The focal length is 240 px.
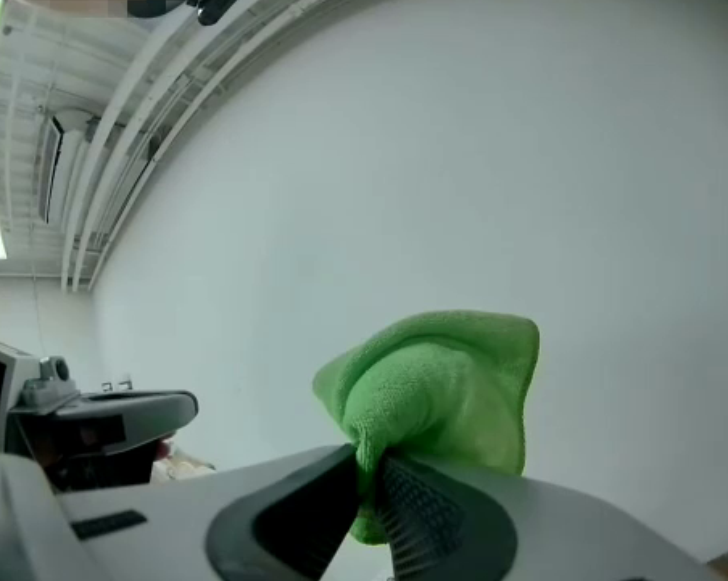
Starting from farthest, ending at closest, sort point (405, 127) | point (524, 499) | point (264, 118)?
point (264, 118), point (405, 127), point (524, 499)

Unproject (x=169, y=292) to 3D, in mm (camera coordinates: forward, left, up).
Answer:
(1132, 1046, 26)

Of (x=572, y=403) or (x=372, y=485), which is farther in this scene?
(x=572, y=403)

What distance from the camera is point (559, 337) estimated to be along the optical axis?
421 mm

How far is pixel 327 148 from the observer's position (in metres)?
0.748

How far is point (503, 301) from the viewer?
483mm

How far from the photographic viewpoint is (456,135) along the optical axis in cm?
57.4

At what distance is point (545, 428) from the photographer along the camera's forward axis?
1.311 ft

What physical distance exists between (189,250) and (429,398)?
4.387 feet

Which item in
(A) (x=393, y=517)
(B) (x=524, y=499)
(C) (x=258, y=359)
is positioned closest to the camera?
(B) (x=524, y=499)

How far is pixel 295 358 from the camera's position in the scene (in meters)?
0.706

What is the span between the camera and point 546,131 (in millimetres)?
476

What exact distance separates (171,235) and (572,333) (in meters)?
1.763

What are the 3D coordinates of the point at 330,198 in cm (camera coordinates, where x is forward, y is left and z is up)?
(71.4, 9.7, 27.3)

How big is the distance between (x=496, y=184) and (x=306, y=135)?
0.646 meters

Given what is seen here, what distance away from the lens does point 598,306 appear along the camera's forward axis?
15.42 inches

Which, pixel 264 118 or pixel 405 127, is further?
pixel 264 118

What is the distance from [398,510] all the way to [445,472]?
0.094 feet

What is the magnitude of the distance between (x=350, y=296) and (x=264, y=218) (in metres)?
0.457

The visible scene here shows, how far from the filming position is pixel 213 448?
2.891ft

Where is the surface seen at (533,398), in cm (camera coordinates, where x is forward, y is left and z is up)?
(42.3, -36.9, -22.1)

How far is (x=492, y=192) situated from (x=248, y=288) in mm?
799

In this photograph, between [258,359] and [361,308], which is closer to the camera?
[361,308]
